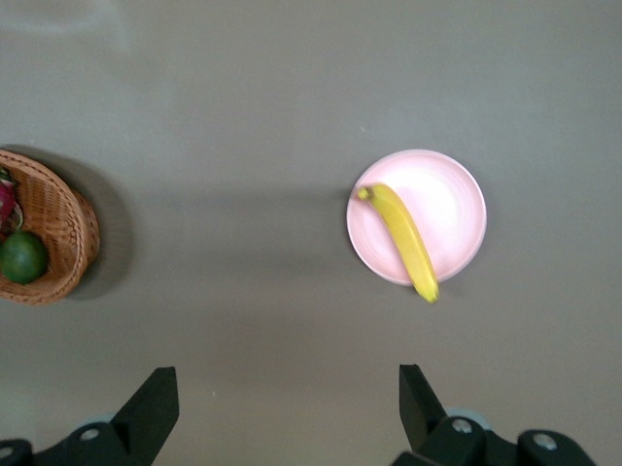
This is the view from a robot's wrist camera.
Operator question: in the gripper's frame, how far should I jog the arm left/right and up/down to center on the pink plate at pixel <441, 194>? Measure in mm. Shift 202 mm right and 73 mm up.
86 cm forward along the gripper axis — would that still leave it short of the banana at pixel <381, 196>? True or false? false
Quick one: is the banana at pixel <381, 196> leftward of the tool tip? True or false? false
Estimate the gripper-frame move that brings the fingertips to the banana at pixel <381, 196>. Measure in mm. It's 111 mm right, 70 mm up and 379 mm forward in the gripper's frame.
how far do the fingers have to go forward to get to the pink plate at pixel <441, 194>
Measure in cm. 39.3 cm ahead.
